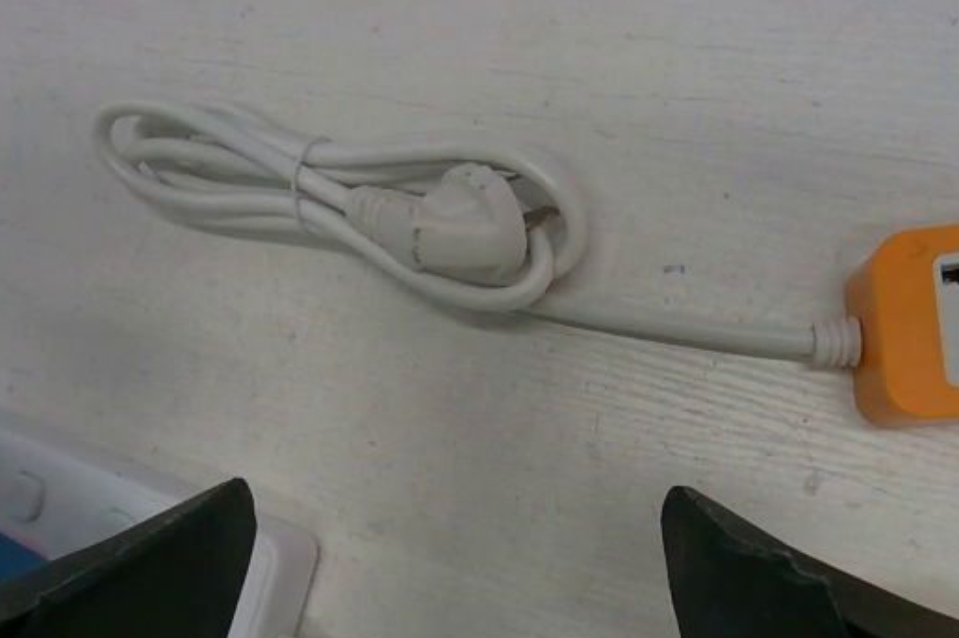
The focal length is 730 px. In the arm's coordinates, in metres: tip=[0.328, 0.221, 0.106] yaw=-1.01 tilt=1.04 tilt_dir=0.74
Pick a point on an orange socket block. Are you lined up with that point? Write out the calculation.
Orange socket block: at (904, 388)
Going straight down, the gripper lands at: (547, 507)
Gap right in the image ≈ 0.098 m
Gap up in the image ≈ 0.030 m
Image right, in the arm's axes = (cos(yaw), sin(yaw)) = (cos(-1.01), sin(-1.01)) = (0.532, -0.847)
Image up, in the arm's axes = (-sin(yaw), cos(yaw)) = (0.847, 0.532)
Move = gap right * image right + gap up * image up = 0.098 * (0.532, -0.847) + 0.030 * (0.847, 0.532) = (0.078, -0.067) m
Goal = tip + move = (0.328, 0.221) + (0.078, -0.067) = (0.406, 0.154) m
Length of the move = sqrt(0.078^2 + (-0.067)^2) = 0.103 m
Lined up (within 0.02 m)? 0.103 >= 0.02, so no
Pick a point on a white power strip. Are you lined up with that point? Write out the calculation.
White power strip: at (54, 494)
Going straight down, the gripper lands at: (547, 507)
Gap right in the image ≈ -0.168 m
Gap up in the image ≈ 0.003 m
Image right, in the arm's axes = (cos(yaw), sin(yaw)) = (cos(-1.01), sin(-1.01)) = (0.532, -0.847)
Image up, in the arm's axes = (-sin(yaw), cos(yaw)) = (0.847, 0.532)
Move = gap right * image right + gap up * image up = -0.168 * (0.532, -0.847) + 0.003 * (0.847, 0.532) = (-0.087, 0.144) m
Goal = tip + move = (0.328, 0.221) + (-0.087, 0.144) = (0.241, 0.365) m
Length of the move = sqrt((-0.087)^2 + 0.144^2) = 0.168 m
Lined up (within 0.02 m)? 0.168 >= 0.02, so no
